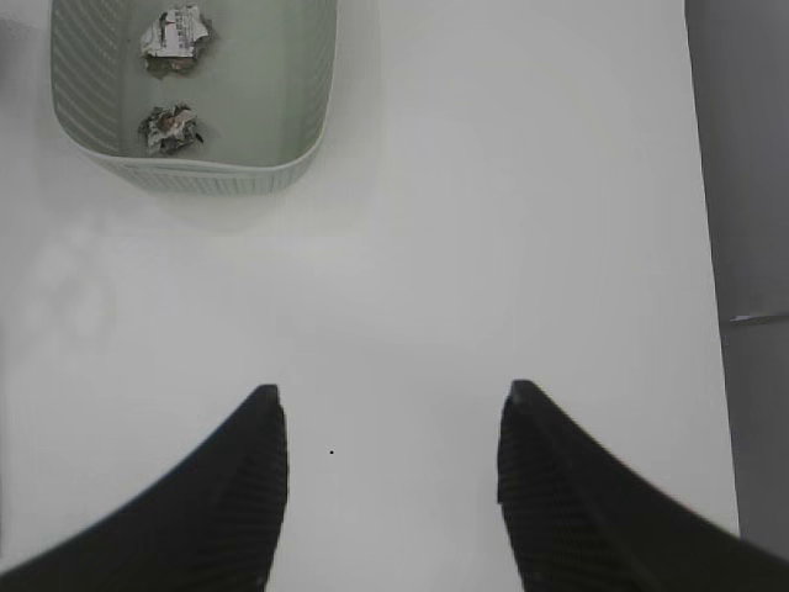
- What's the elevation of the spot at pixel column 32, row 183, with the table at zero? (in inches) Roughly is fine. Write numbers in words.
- Zero inches
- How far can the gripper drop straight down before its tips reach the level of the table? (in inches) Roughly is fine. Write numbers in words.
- Twelve inches
